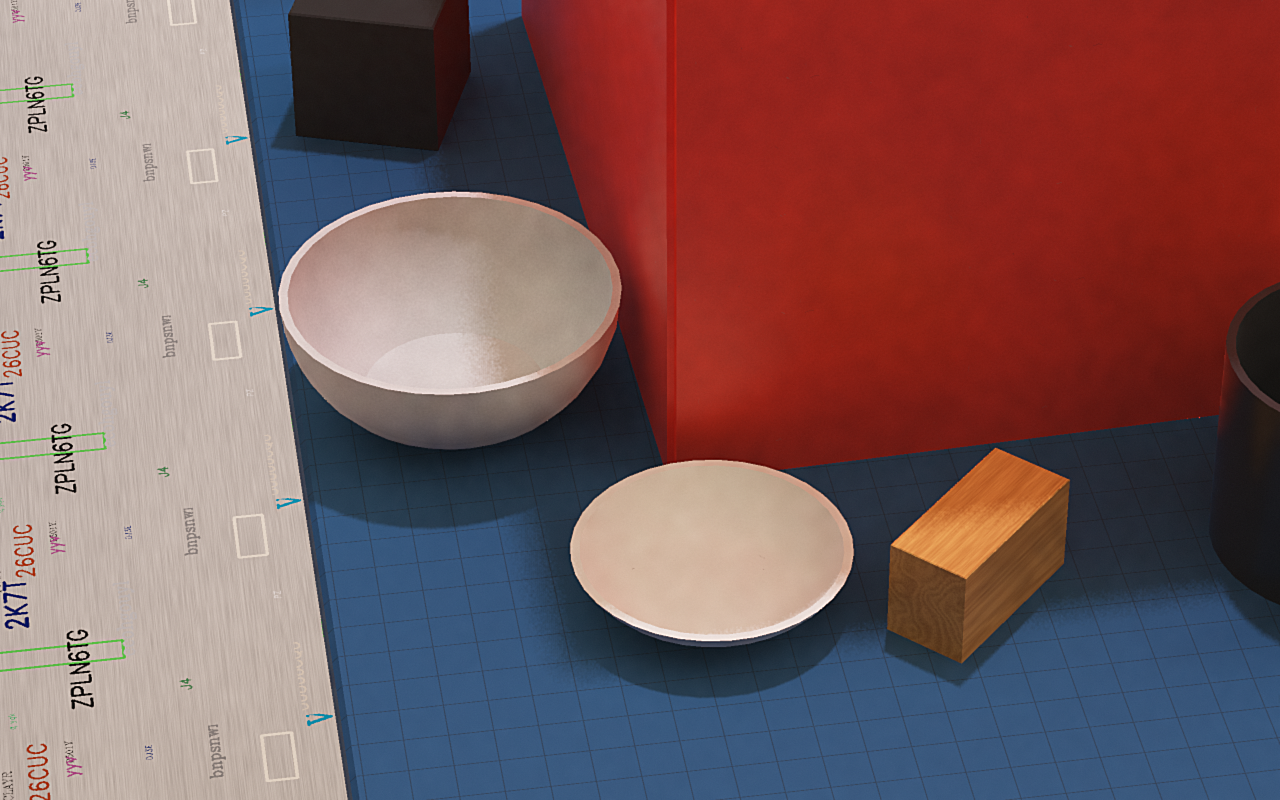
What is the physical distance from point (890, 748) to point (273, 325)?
1.447m

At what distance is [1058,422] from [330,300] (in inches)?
9.97

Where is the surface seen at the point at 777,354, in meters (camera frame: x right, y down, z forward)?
(0.045, -0.015, 1.406)

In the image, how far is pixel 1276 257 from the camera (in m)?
1.421

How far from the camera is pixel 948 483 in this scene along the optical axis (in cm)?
143.0

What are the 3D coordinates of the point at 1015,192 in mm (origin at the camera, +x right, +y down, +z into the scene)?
(122, -67, 1384)

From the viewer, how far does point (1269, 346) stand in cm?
140.1

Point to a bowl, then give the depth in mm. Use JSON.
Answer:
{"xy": [711, 552], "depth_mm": 1395}

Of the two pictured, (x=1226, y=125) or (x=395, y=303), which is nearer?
(x=1226, y=125)

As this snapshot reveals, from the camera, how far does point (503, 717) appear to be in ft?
4.391

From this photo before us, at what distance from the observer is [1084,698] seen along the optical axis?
1344mm

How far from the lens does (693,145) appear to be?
134.8cm

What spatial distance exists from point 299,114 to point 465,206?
12.9 cm

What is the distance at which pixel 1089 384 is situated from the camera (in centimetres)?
143.9

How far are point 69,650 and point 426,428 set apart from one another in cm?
111.4

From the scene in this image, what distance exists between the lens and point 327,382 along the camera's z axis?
141.2 centimetres

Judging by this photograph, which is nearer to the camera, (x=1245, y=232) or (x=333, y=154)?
(x=1245, y=232)

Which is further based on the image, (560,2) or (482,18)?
(482,18)
